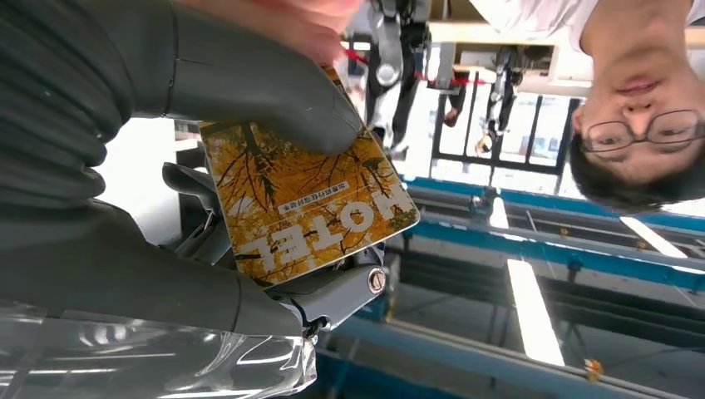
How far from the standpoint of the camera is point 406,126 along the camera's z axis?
5.780 ft

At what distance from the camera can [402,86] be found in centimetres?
171.8

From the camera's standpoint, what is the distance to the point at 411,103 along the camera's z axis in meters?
1.743

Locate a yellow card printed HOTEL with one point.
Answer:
(308,212)
